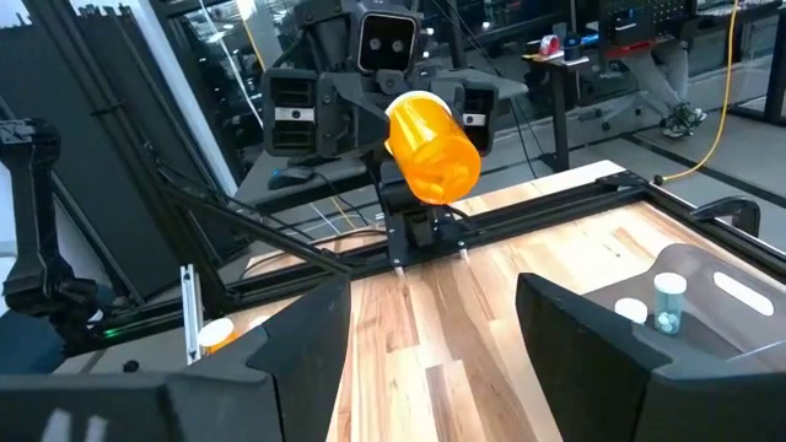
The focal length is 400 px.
Query: 15 mm wide hole, the bottle at 430,146 pass or not
Return JSON.
Result: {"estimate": false}
Query: In terms of depth, which comes first from the camera: the bottle at 430,146 or the white cap at 669,281? Return JSON.
Result: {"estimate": "bottle"}
